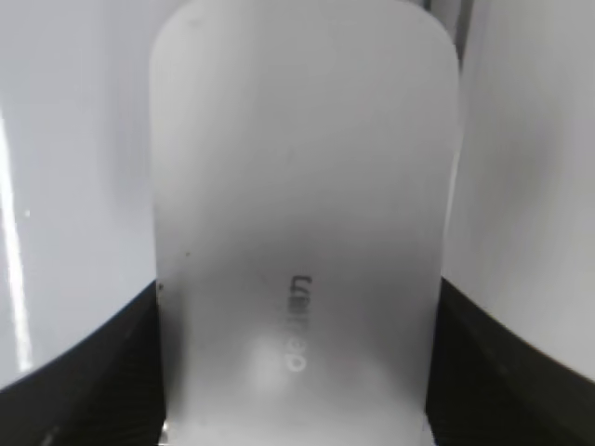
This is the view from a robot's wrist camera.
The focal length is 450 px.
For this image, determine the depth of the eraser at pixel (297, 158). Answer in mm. 96 millimeters.
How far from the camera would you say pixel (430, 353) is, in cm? 10.0 centimeters.
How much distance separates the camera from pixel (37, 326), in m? 0.177 meters.
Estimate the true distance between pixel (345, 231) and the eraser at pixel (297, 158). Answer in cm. 1.9 centimeters.
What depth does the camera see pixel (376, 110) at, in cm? 9.4 centimeters.
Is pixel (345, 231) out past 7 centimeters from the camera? Yes.
